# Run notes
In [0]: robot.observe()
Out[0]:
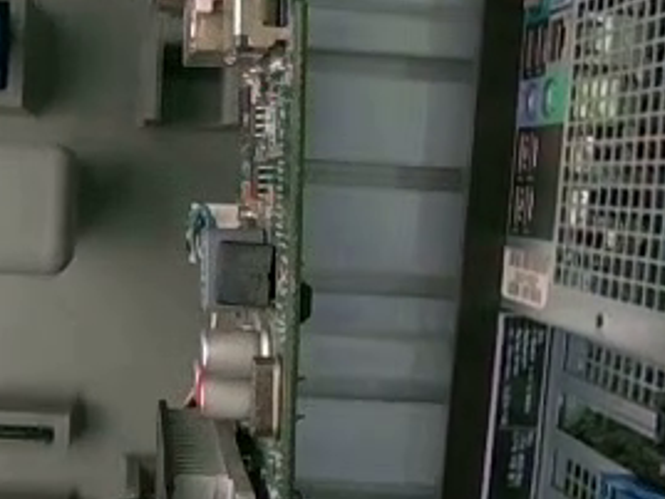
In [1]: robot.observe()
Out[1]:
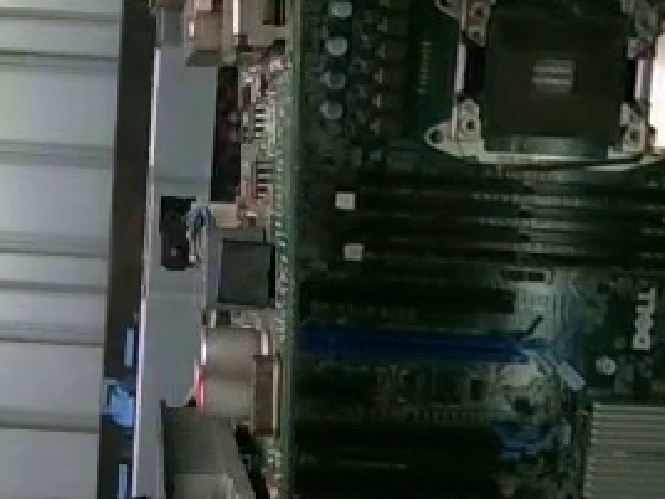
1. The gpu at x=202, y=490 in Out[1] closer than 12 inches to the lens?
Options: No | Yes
Yes
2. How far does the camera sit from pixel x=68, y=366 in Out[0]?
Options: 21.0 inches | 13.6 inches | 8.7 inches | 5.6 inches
13.6 inches
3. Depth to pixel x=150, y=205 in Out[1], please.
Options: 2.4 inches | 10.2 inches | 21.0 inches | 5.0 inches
10.2 inches
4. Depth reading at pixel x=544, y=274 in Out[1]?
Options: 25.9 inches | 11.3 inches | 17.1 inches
17.1 inches
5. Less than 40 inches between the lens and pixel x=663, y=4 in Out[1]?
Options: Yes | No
Yes
